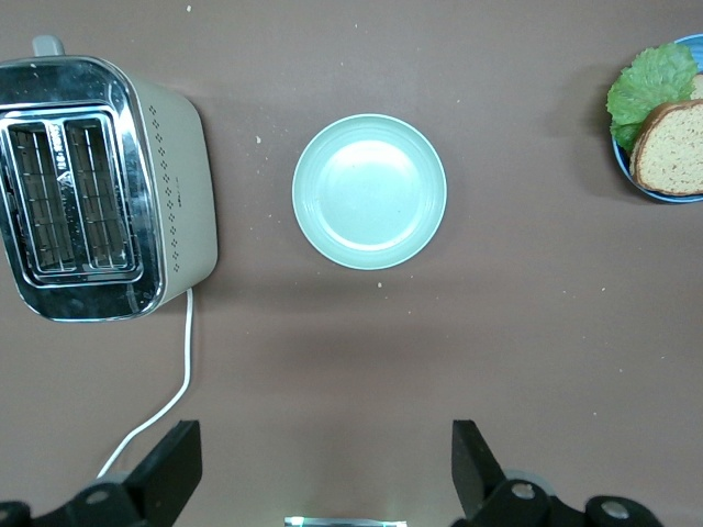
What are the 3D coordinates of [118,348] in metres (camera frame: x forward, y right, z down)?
(0.626, -0.351, 0.119)

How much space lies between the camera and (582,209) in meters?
0.572

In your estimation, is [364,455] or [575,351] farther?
[364,455]

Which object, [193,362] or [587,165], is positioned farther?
[193,362]

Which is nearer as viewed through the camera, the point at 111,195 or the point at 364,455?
the point at 111,195

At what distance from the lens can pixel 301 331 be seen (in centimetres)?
61.6

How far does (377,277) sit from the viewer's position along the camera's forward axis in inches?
23.50

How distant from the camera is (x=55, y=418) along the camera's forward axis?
654 mm

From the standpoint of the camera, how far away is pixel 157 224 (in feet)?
1.343

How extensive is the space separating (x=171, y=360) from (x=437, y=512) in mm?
481

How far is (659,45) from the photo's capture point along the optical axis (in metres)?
0.528

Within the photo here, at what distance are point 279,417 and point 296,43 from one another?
20.72 inches

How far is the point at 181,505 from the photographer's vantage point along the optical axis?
0.131 metres

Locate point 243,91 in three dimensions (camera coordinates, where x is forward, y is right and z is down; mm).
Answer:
(548, -145, -229)

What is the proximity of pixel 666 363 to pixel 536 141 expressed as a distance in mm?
380

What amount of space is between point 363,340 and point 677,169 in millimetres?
453

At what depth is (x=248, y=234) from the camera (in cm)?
58.7
